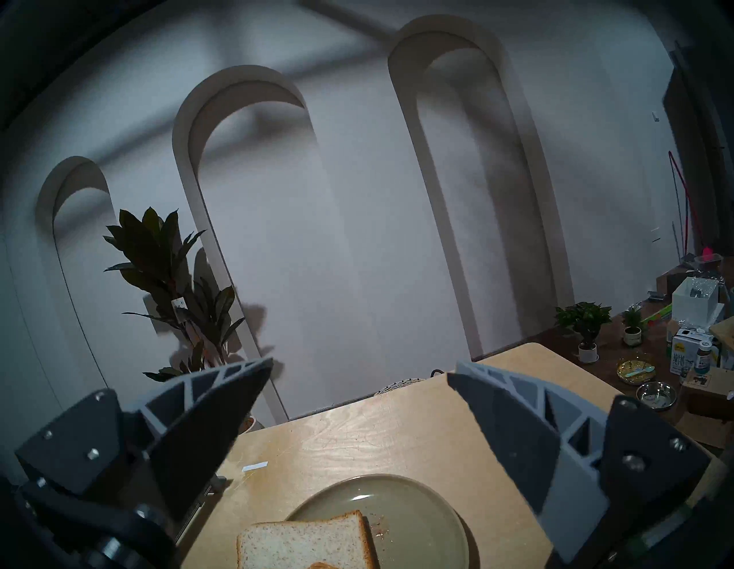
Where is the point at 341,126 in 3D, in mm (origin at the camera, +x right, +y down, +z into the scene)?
(-122, -870, 1470)

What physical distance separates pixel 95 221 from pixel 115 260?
0.328 meters

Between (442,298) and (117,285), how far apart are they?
214.9 cm

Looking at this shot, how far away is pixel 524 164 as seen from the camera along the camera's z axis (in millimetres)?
1743

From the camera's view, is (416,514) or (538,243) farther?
(538,243)

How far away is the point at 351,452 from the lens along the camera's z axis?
0.385 m

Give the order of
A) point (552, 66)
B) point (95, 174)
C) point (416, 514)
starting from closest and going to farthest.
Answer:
point (416, 514) → point (552, 66) → point (95, 174)

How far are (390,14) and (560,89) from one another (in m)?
1.158

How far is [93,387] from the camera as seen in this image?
5.460ft

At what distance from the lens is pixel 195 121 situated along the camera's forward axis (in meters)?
1.577

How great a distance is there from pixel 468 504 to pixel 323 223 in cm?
162.4

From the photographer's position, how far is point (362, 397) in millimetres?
1904

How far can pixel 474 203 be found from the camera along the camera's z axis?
1.765 m

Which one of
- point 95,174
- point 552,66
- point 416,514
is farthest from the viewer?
point 95,174

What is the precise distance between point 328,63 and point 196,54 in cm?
79.5

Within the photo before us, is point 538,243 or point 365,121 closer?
point 365,121

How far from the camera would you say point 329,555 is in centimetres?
21.5

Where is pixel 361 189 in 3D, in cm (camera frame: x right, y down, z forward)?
(-0.9, -53.1, 152.7)

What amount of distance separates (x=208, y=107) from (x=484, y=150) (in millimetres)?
1785

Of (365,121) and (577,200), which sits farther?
(577,200)

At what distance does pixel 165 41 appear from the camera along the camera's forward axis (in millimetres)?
1309

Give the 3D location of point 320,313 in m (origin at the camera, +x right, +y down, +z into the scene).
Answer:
(-0.278, 0.180, 1.802)

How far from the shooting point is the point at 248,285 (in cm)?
175.3
